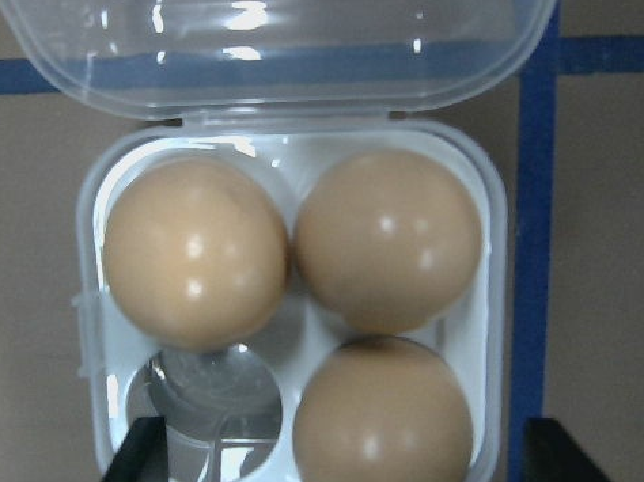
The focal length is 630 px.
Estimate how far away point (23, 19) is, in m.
0.177
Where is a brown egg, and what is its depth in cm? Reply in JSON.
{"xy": [382, 424], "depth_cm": 14.0}
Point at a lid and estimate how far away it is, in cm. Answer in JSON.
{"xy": [156, 12], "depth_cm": 17.6}
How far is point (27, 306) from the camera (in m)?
0.194
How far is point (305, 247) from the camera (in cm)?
13.8
